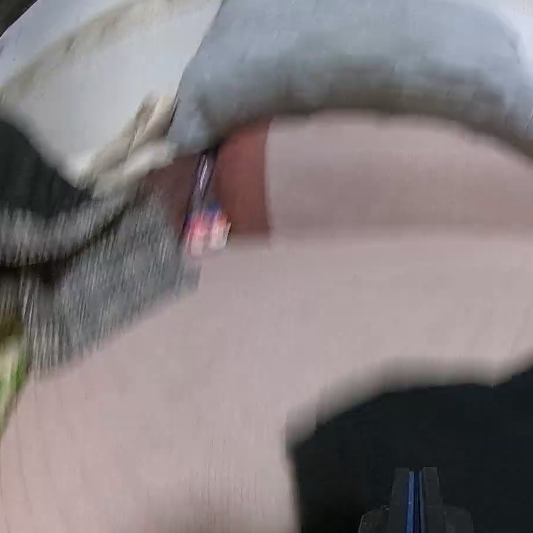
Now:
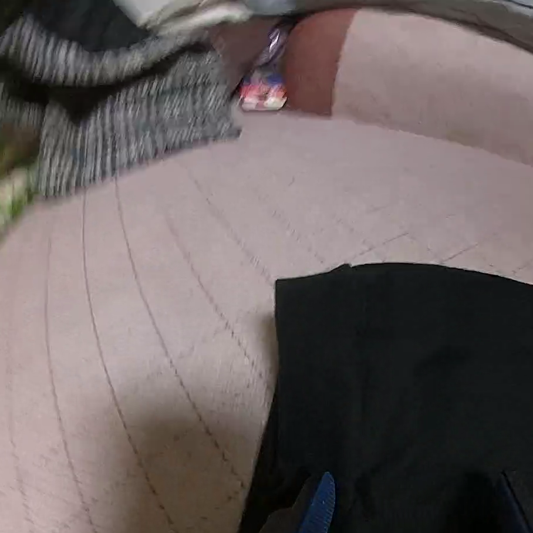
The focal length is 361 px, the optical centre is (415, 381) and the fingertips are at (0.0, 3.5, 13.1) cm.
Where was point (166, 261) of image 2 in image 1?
[179, 419]
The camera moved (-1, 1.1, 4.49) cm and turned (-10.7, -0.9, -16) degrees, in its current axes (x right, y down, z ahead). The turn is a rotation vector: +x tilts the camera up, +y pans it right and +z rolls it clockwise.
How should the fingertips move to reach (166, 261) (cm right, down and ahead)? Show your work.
In image 1: (179, 419)
Lens distortion: too large to triangulate
Depth ~ 17.2 cm
Right of the camera ~ -15.1 cm
Down from the camera ~ -7.3 cm
Offset = (right, down, depth) - fingertips = (-15.1, -7.3, 17.2) - (0.0, 3.5, 13.1) = (-15.1, -10.8, 4.1) cm
Is that point where the fingertips would close? no
